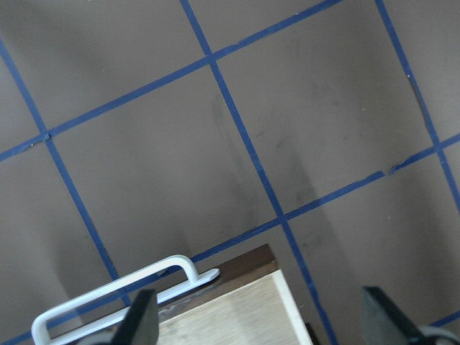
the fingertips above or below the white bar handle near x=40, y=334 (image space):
above
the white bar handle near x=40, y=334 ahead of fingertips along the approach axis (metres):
0.151
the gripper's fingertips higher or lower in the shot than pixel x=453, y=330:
higher
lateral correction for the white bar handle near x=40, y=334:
left
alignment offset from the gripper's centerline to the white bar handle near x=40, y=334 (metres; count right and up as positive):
(-0.197, -0.113)
